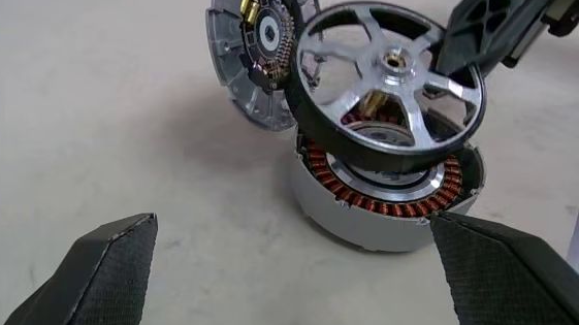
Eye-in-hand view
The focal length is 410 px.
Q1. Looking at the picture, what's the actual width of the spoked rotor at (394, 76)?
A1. It measures about 7.8 centimeters.

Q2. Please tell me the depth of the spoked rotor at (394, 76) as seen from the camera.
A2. About 15.8 centimeters.

